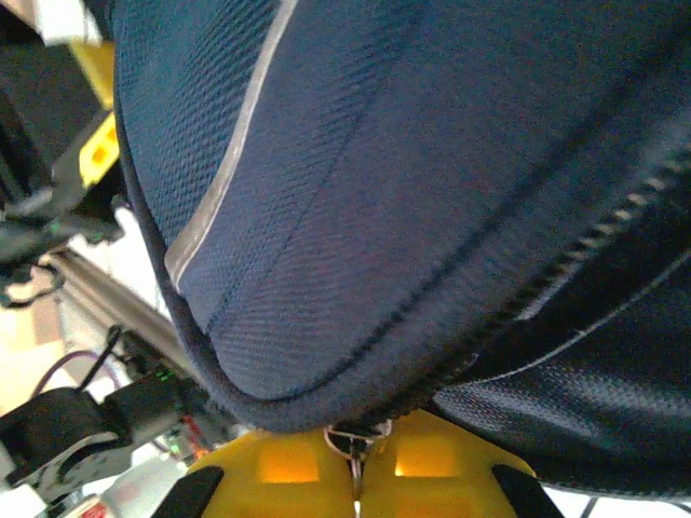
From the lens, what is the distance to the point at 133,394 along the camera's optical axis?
0.422 meters

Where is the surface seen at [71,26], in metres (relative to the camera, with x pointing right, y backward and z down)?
(-0.262, -0.405, -0.227)

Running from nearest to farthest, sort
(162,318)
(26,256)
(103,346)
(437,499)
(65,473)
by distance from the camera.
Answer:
1. (437,499)
2. (26,256)
3. (65,473)
4. (162,318)
5. (103,346)

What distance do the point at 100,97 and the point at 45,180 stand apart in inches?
1.69

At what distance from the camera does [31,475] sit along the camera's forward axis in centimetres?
32.5

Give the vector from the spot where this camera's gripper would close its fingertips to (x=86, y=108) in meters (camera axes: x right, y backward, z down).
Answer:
(-0.111, -0.085, -0.100)

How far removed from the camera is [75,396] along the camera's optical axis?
38.4 centimetres

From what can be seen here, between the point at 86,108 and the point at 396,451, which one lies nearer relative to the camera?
the point at 396,451

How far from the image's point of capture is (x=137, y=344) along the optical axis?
0.482m

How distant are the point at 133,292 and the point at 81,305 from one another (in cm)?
16.6

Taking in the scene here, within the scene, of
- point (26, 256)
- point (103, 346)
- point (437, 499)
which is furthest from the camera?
point (103, 346)

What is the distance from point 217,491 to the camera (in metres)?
0.057

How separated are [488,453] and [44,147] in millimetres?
201

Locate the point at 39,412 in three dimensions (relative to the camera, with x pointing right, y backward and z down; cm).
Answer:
(-26.3, -36.3, 12.8)

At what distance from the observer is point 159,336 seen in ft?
1.526

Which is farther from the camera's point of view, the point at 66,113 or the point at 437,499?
the point at 66,113

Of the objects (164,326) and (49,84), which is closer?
(49,84)

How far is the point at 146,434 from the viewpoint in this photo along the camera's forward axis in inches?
16.33

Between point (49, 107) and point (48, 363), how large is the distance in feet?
2.112

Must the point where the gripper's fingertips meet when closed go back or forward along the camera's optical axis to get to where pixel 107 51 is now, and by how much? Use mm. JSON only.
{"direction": "forward", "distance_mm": 93}

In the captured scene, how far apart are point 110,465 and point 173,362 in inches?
4.44

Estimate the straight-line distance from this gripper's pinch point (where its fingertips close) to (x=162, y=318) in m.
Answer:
0.411

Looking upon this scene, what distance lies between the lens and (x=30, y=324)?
0.627 m

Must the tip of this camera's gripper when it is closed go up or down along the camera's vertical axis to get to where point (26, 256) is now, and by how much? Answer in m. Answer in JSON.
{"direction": "up", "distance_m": 0.038}

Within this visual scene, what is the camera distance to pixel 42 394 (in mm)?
377

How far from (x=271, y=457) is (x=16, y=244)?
0.209 metres

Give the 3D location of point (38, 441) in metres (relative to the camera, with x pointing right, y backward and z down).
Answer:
(-0.250, -0.344, 0.145)
